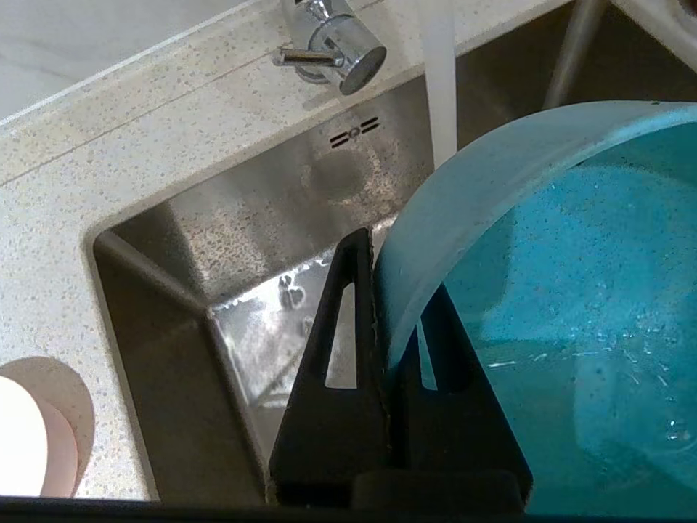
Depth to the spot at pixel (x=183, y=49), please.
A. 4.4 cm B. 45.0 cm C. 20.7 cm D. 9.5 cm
B.

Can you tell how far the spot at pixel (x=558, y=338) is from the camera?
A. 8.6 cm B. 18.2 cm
B.

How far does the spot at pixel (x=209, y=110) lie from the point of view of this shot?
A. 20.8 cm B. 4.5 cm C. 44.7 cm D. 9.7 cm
C.

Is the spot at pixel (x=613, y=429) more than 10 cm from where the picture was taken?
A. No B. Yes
B.

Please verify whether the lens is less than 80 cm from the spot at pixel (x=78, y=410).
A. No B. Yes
B.

